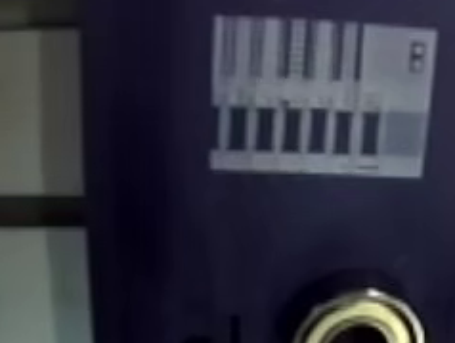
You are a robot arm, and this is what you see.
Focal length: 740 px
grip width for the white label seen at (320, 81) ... 4 cm.
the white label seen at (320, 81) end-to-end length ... 5 cm.
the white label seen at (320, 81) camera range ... 16 cm.
